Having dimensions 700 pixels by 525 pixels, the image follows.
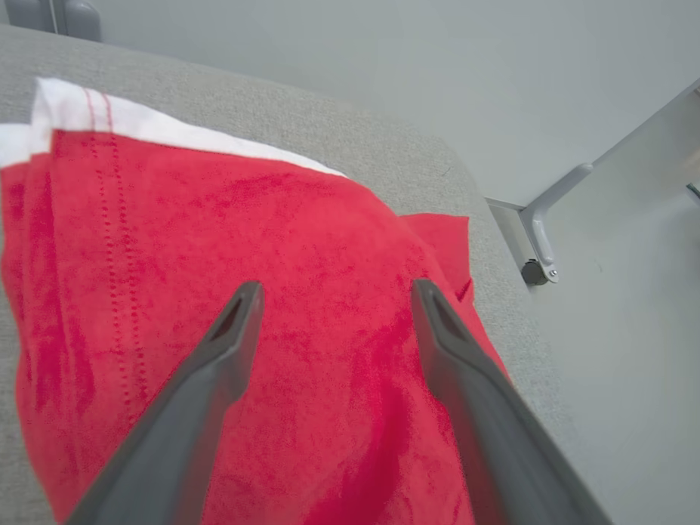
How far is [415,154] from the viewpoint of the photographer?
1.122ft

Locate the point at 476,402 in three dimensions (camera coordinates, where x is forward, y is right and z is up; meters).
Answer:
(0.072, 0.024, -0.026)

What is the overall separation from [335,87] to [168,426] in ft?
2.083

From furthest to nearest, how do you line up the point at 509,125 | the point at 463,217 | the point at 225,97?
the point at 509,125 > the point at 225,97 > the point at 463,217

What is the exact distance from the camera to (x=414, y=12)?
0.535 m

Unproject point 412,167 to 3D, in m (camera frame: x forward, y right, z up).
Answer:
(0.326, 0.054, 0.082)

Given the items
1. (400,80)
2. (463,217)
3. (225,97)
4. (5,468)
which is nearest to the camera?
(5,468)

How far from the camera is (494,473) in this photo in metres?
0.063

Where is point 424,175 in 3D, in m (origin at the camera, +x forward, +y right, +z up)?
(0.327, 0.064, 0.075)

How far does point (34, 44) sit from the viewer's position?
9.05 inches

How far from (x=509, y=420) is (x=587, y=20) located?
73.3cm

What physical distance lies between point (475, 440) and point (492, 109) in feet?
2.414

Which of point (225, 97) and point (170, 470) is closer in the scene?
point (170, 470)

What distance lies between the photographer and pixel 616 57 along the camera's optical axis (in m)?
0.647

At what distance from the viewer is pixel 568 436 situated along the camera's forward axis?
23.8 centimetres

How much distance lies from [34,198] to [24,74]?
0.192 metres

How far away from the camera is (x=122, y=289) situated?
103mm

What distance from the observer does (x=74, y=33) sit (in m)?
0.460

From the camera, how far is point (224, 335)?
8.4 cm

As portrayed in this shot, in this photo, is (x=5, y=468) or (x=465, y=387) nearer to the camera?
(x=465, y=387)

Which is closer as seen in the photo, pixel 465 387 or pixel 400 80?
pixel 465 387

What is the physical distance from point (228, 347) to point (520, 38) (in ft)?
2.277

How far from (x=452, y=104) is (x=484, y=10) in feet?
0.503
